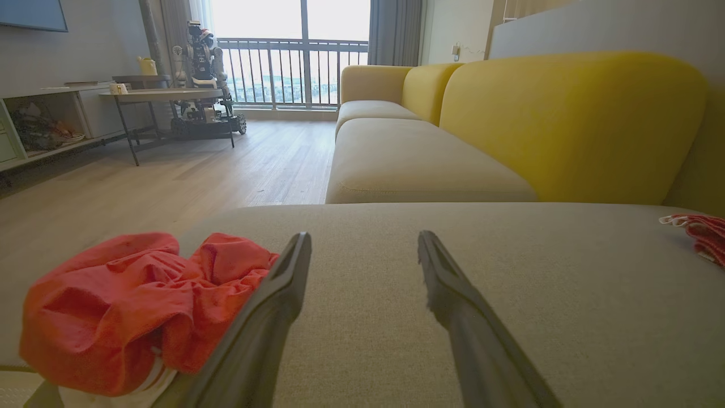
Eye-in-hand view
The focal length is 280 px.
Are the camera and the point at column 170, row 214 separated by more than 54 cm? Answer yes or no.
Yes
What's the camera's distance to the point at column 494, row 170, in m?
0.819 m.
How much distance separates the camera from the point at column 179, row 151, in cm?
About 225.8 cm.
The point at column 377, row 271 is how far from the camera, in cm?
33.3 cm, roughly.
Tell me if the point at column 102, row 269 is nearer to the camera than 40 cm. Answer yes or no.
Yes
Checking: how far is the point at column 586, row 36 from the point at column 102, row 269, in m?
About 1.502 m, straight-line.
